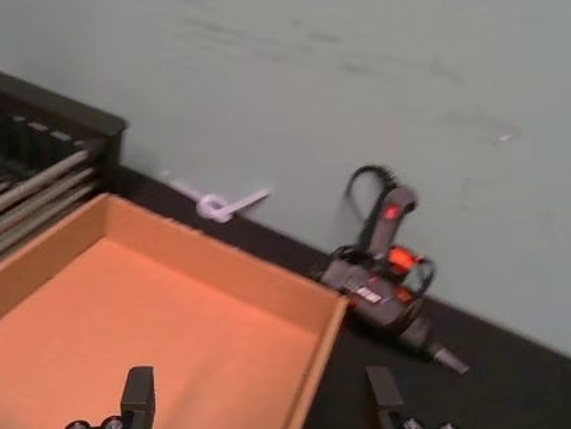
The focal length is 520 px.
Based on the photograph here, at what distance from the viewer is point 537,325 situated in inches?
17.18

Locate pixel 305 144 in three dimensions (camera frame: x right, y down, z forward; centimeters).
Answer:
(1.6, -5.8, 43.4)

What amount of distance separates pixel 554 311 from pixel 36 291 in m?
0.39

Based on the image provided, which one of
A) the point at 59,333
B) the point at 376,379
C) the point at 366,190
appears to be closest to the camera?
the point at 376,379

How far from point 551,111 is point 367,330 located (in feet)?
0.65

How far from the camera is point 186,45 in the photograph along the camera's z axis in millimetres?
435

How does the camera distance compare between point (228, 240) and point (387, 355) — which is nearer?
point (387, 355)

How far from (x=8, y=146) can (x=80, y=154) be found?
112 mm

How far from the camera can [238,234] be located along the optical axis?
46.2cm

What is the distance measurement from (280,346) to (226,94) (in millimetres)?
215

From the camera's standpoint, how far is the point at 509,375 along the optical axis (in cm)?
39.9

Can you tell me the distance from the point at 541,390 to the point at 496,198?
0.15 m

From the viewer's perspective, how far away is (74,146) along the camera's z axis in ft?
1.29

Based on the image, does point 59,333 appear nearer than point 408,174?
Yes

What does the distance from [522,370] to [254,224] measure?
0.819 ft

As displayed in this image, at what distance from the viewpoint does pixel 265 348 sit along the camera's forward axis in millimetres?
356

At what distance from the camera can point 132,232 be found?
0.40m

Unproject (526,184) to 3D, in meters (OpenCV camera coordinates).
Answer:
(0.174, -0.021, 0.390)

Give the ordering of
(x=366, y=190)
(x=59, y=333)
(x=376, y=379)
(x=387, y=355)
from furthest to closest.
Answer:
(x=366, y=190)
(x=387, y=355)
(x=59, y=333)
(x=376, y=379)

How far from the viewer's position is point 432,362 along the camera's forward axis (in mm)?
388

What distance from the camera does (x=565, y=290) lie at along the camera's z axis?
1.365ft

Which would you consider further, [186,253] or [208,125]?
[208,125]

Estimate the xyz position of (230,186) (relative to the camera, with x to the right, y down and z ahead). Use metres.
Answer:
(-0.051, -0.026, 0.479)
